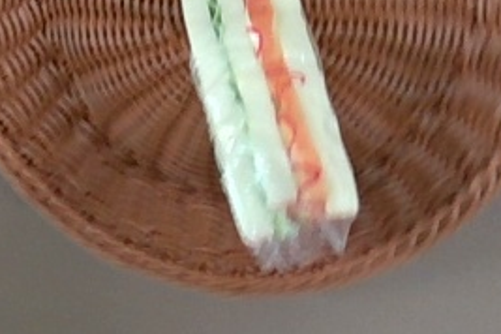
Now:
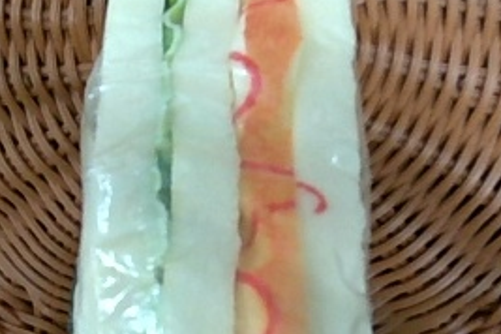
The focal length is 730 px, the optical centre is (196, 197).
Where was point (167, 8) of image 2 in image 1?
[212, 17]
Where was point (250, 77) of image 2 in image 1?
[257, 36]
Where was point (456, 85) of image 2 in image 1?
out of view
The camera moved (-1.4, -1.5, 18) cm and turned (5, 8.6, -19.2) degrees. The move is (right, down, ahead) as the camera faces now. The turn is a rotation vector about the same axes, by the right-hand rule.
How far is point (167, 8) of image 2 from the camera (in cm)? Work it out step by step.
Match in image 1: (212, 17)
Lens distortion: small
Without the rotation = (212, 17) rotated by (-5, -8.6, 19.2) degrees = (152, 79)
Shift in y = 79 - 8 = 71 px
Pixels from centre = 79 - 197 = -118 px
Depth = (focal length · move down - pixels from centre · move ahead) / shift = (730 · (-1.5) - (-118) · 18) / 71 = (-1095 - (-2124)) / 71 = 1029 / 71 = 14.5 cm
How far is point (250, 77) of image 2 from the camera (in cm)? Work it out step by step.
Match in image 1: (257, 36)
Lens distortion: small
Without the rotation = (257, 36) rotated by (-5, -8.6, 19.2) degrees = (187, 112)
Shift in x = 187 - 250 = -63 px
Pixels from centre = 187 - 196 = -9 px
Depth = (focal length · move right - pixels from centre · move ahead) / shift = (730 · (-1.4) - (-9) · 18) / (-63) = (-1022 - (-162)) / (-63) = -860 / (-63) = 13.7 cm
